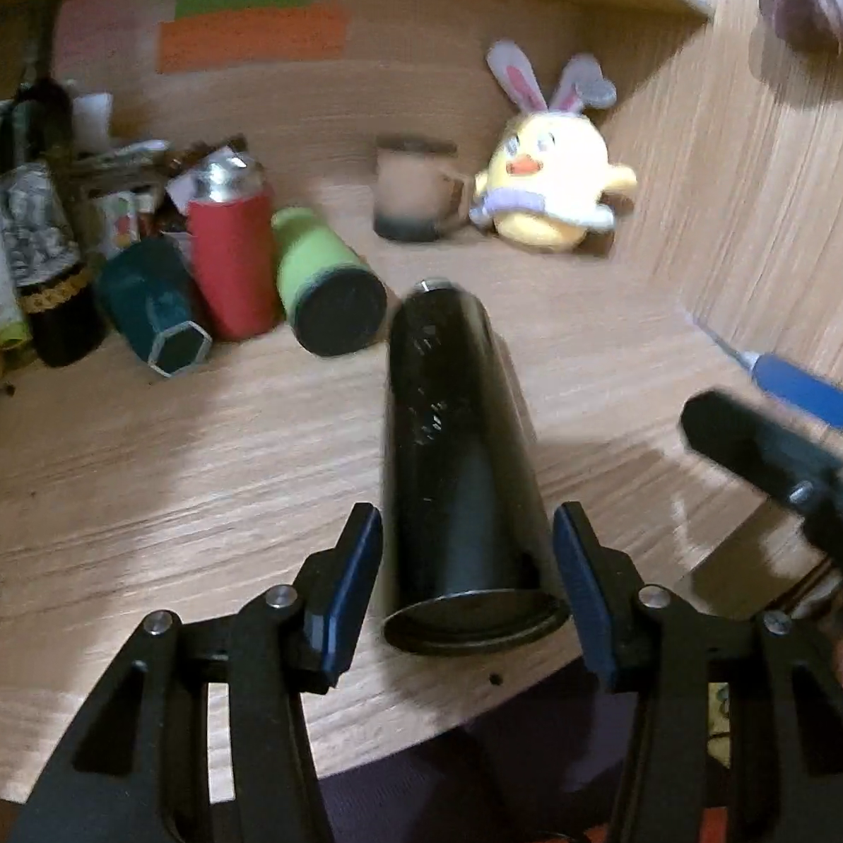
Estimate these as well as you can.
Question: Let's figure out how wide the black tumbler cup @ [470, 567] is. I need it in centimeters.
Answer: For the black tumbler cup @ [470, 567], the width is 5.2 cm.

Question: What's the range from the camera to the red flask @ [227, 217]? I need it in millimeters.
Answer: The camera sees the red flask @ [227, 217] at a depth of 224 mm.

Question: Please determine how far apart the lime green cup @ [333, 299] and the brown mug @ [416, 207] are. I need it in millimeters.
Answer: From the lime green cup @ [333, 299] to the brown mug @ [416, 207] it is 233 mm.

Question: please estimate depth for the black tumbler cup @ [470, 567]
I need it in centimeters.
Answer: In this image, the depth of the black tumbler cup @ [470, 567] is roughly 11.1 cm.

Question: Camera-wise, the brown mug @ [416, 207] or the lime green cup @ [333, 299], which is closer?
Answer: Of the brown mug @ [416, 207] and the lime green cup @ [333, 299], nearest the camera position is the lime green cup.

